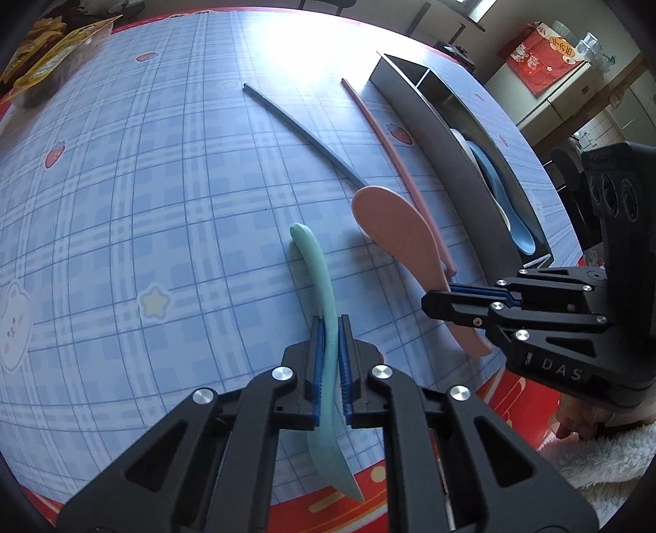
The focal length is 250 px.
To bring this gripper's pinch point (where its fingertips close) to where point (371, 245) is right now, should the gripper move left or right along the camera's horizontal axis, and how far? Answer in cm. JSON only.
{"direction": "right", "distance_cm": 2.8}

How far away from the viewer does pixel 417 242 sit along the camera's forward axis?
5.50 inches

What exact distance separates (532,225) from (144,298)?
1.069 feet

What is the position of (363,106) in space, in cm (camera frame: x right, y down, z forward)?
(3.4, -15.0, 20.7)

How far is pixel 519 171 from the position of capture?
313mm

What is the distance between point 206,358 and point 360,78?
309 millimetres

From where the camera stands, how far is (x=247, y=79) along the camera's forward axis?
0.588ft

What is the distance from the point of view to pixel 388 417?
0.07 m

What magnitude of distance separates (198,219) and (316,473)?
155mm

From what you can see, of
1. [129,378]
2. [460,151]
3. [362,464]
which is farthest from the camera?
[460,151]

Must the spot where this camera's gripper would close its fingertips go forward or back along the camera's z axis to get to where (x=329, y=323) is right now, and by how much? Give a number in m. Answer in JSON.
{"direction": "back", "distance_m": 0.018}

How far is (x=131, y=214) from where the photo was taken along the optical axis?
11.3cm

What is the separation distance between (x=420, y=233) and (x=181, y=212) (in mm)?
138

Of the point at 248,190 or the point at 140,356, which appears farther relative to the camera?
the point at 248,190

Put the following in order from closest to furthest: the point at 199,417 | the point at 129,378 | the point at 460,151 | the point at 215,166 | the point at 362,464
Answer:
the point at 199,417 → the point at 129,378 → the point at 362,464 → the point at 215,166 → the point at 460,151

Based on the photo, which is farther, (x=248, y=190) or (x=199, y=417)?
(x=248, y=190)

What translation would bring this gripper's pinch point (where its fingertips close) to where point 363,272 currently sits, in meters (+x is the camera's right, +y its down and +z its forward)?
(0.022, -0.029, 0.019)

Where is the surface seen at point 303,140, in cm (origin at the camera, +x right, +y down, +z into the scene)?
(-1.8, -9.0, 17.1)

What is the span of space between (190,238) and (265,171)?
0.06 meters

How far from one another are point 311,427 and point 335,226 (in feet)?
0.38

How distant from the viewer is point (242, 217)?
136 mm

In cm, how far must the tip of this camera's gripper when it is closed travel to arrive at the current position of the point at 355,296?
2.6

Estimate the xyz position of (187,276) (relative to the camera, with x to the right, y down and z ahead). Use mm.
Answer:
(-72, 7, 116)

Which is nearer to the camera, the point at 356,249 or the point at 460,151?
the point at 356,249

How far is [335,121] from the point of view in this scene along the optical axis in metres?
0.19

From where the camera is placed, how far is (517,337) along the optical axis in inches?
3.20

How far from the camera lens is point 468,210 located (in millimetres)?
188
